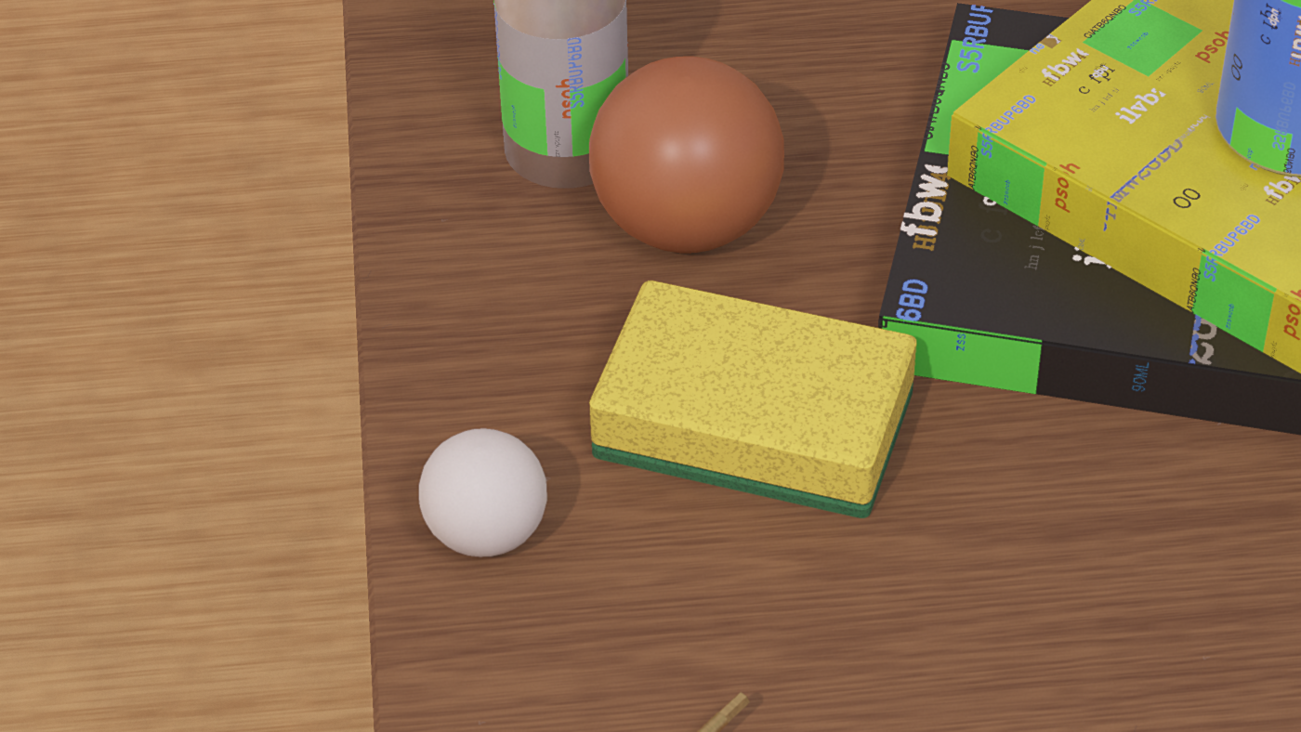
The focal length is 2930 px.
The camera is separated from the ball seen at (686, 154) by ninety-six centimetres.
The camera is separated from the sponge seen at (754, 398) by ninety-three centimetres.
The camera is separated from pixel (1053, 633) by eighty-nine centimetres.
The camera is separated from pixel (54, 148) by two hundred twenty-eight centimetres.
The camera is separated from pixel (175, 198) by two hundred twenty-four centimetres.
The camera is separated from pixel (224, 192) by two hundred twenty-four centimetres.
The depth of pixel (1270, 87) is ninety-three centimetres.
